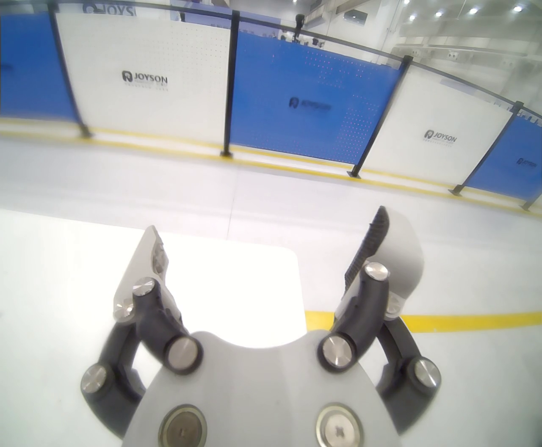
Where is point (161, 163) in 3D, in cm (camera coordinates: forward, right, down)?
(180.4, -91.3, -46.6)

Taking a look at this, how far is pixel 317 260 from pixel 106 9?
243.7 cm

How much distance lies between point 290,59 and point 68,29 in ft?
6.02

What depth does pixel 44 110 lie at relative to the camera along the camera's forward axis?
1880 mm

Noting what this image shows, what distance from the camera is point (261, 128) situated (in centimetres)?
199.6

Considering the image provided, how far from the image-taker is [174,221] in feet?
4.44

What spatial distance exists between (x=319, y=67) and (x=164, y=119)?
59.21 inches

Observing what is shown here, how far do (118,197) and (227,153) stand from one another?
1.08 m

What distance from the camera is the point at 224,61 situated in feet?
5.40

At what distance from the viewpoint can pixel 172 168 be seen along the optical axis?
5.816ft

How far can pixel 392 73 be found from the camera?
5.539ft

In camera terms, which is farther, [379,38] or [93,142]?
[93,142]

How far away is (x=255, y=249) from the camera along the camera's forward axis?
0.48m

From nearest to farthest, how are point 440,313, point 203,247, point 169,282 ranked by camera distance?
point 169,282, point 203,247, point 440,313

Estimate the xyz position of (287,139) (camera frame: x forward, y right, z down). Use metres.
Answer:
(2.064, 0.228, -0.773)

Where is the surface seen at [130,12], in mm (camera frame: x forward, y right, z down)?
(1422, -1024, -1560)

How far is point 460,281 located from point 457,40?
6.614 feet

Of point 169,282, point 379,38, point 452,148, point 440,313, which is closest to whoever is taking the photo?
point 169,282

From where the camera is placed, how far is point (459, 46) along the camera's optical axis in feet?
5.10

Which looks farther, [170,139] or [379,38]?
[170,139]

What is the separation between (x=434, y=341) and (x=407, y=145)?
1.90 metres

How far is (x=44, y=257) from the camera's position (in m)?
0.38

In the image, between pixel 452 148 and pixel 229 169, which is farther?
pixel 452 148
